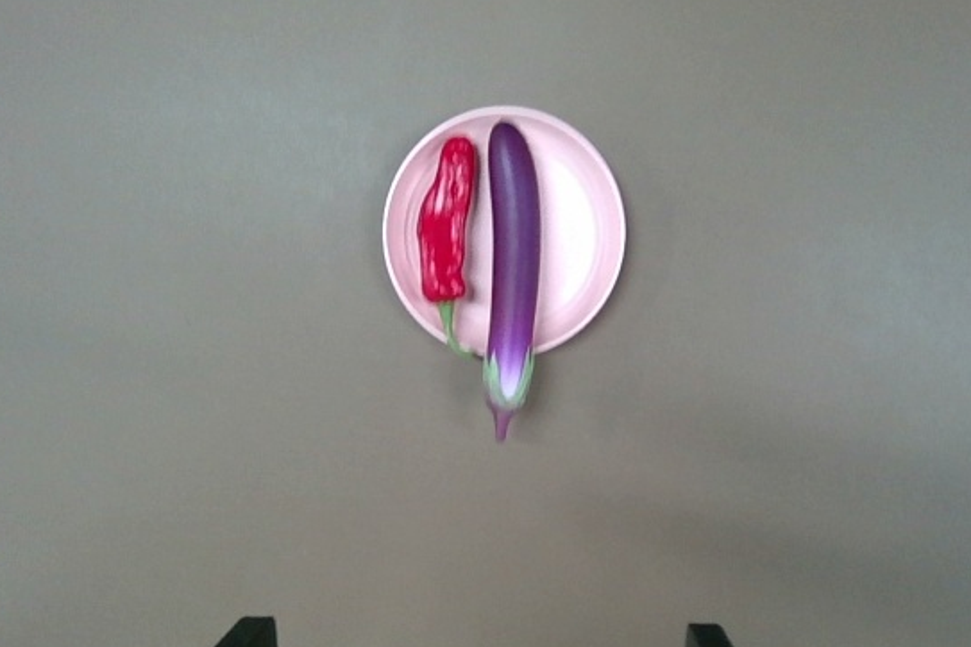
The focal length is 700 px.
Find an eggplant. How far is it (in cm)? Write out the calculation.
Position in the image: (514, 190)
Edge pixels: (509, 426), (516, 128)
Size in pixels = √((516 - 509)² + (426 - 128)²) = 298 px
Real size ≈ 23.3 cm
Distance from the camera = focal length × real size / size in pixels = 700 × 23.3 / 298 = 54.7 cm
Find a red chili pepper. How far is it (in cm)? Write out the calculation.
Position in the image: (446, 206)
Edge pixels: (441, 317), (450, 137)
Size in pixels = √((450 - 441)² + (317 - 137)²) = 180 px
Real size ≈ 14.3 cm
Distance from the camera = focal length × real size / size in pixels = 700 × 14.3 / 180 = 55.6 cm
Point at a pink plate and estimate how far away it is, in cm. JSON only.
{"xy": [582, 208], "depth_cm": 57.6}
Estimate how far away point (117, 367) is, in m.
0.629
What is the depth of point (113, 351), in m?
0.626
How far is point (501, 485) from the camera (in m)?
0.630
